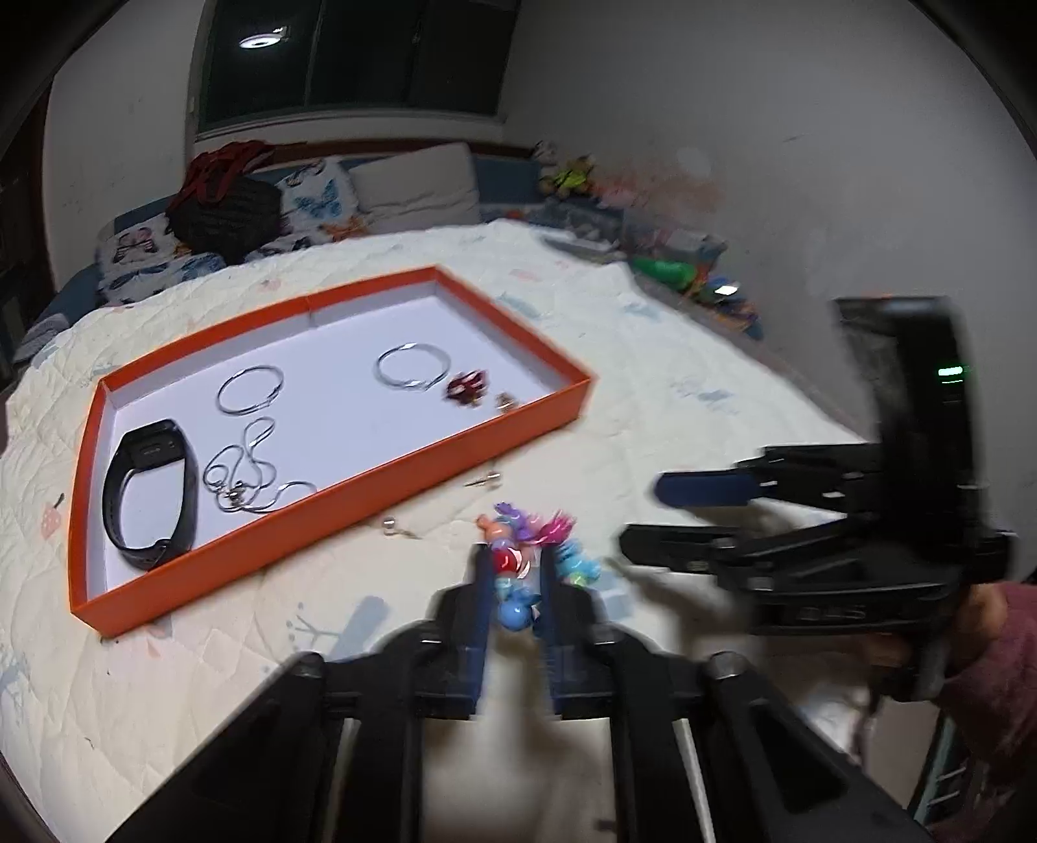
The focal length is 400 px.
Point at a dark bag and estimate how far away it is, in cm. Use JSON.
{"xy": [225, 212], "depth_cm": 113.0}
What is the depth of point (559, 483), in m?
0.233
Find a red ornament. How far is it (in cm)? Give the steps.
Pixel: (466, 390)
Opposite edges: (446, 388), (487, 388)
Size in pixels = 487 − 446 = 41 px
Physical size ≈ 2.7 cm
Distance from the camera = focal length × physical size / size in pixels = 400 × 2.7 / 41 = 26.3 cm
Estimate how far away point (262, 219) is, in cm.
125.9
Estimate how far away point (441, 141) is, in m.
1.982
